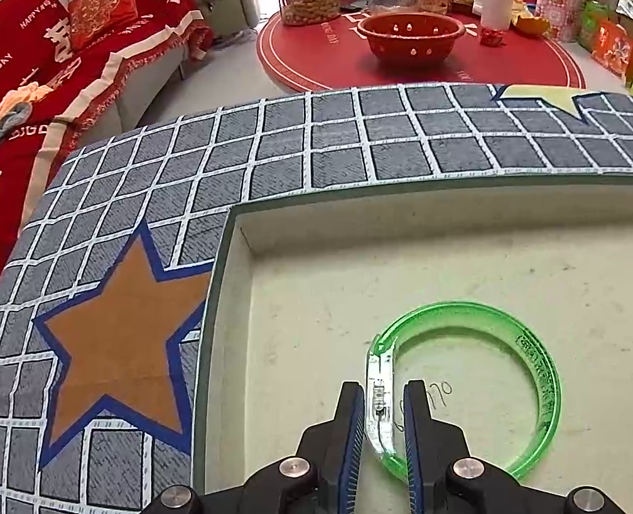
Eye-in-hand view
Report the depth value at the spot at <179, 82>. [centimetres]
From the viewpoint of this photo, the spot at <179, 82> is 186.3 centimetres away.
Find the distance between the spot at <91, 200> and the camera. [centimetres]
The spot at <91, 200> sits 28.0 centimetres from the camera.
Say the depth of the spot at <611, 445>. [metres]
Along the camera's viewing axis, the spot at <611, 445> is 0.103 metres out.
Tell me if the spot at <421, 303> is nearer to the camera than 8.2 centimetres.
no
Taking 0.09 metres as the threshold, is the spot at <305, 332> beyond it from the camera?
yes
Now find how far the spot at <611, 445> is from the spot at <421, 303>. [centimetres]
Straight-line distance, the spot at <421, 303> to the spot at <611, 445>: 10.2 centimetres.
